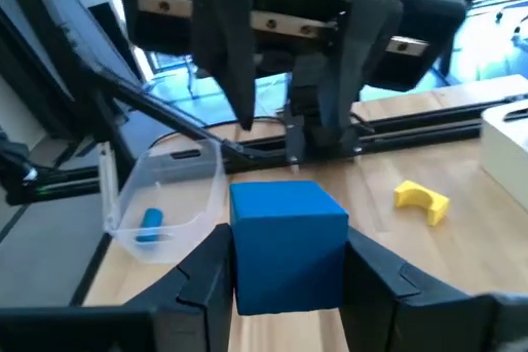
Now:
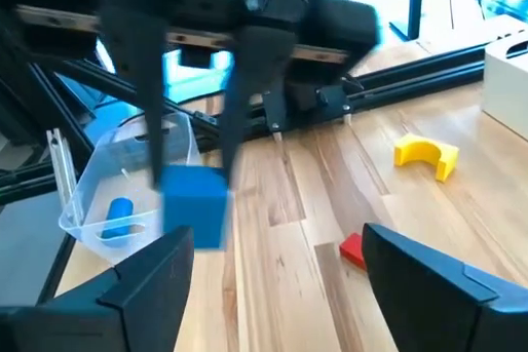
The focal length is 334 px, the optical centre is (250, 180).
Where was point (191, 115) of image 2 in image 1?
[221, 142]
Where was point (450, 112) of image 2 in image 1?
[450, 163]
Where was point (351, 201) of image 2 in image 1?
hidden
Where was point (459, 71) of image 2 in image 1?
[464, 126]
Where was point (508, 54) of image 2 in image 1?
[508, 117]
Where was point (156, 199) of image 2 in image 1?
[185, 214]
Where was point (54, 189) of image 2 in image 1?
[96, 192]
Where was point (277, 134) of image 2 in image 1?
[295, 167]
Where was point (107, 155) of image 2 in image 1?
[145, 168]
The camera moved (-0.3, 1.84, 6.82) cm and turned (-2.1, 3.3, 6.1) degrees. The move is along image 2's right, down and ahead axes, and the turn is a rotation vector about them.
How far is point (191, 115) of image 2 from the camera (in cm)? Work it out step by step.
Match in image 1: (221, 142)
Lens distortion: small
Without the rotation = (221, 142) rotated by (2.1, -3.3, -6.1) degrees = (197, 134)
Disparity in y = 134 − 115 = 19 px
Pixels from centre = 134 − 180 = -46 px
Depth = (focal length × move down − pixels from centre × move ahead) / disparity = (334 × 1.84 − (-46) × 6.82) / 19 = (614.56 − (-313.72)) / 19 = 928.28 / 19 = 48.9 cm
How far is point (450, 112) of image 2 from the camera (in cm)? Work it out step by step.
Match in image 1: (450, 163)
Lens distortion: small
Without the rotation = (450, 163) rotated by (2.1, -3.3, -6.1) degrees = (422, 132)
Disparity in x = 422 − 450 = -28 px
Pixels from centre = 422 − 250 = 172 px
Depth = (focal length × move right − pixels from centre × move ahead) / disparity = (334 × (-0.3) − 172 × 6.82) / (-28) = (-100.2 − 1173.04) / (-28) = -1273.24 / (-28) = 45.5 cm
